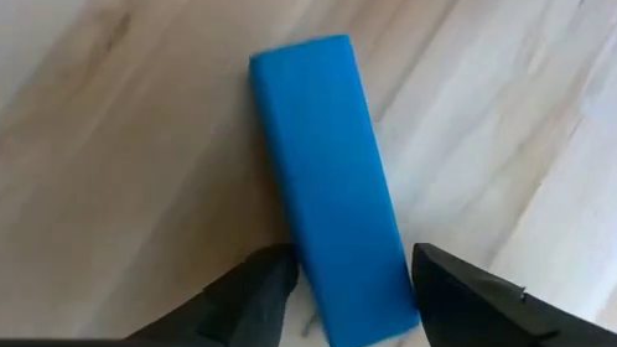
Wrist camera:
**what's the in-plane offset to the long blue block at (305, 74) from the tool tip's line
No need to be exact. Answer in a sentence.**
That's 1 cm left and 5 cm up.

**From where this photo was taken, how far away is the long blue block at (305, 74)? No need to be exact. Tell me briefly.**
About 9 cm from the camera.

